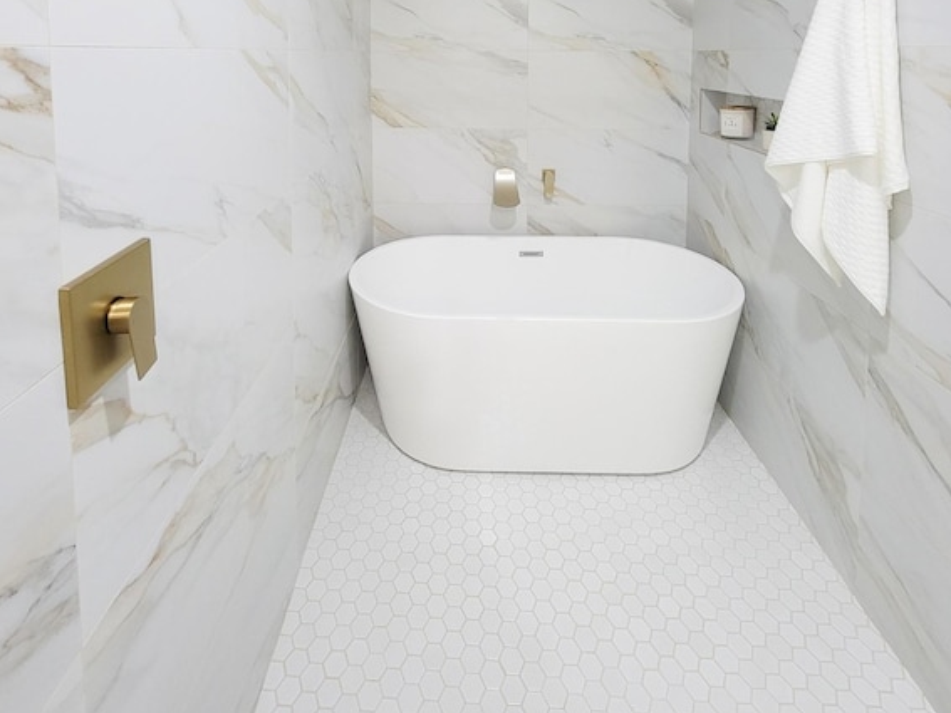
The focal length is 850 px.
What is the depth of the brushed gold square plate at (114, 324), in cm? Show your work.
Edges: (147, 238), (71, 410)
Real size ≈ 22.4 cm
Size in pixels = √((147 - 71)² + (410 - 238)²) = 188 px
Distance from the camera = focal length · real size / size in pixels = 850 · 22.4 / 188 = 101.3 cm
